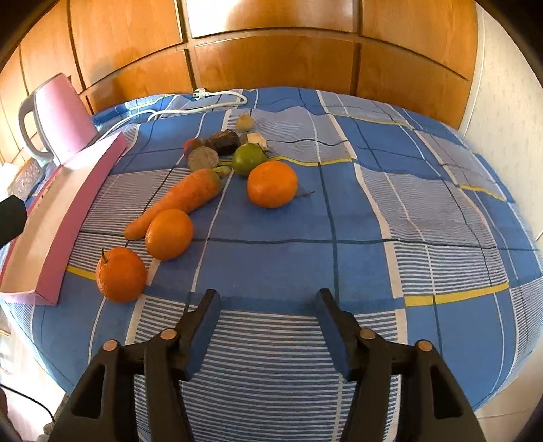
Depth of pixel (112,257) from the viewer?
Around 4.3 inches
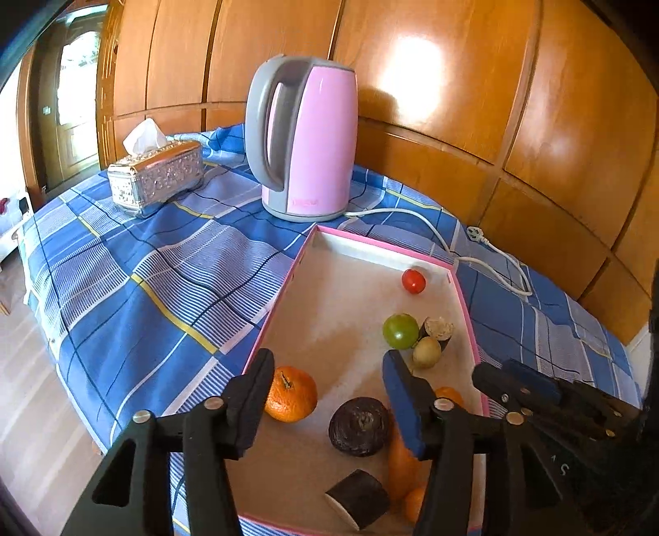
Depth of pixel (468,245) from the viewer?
Around 16.9 inches
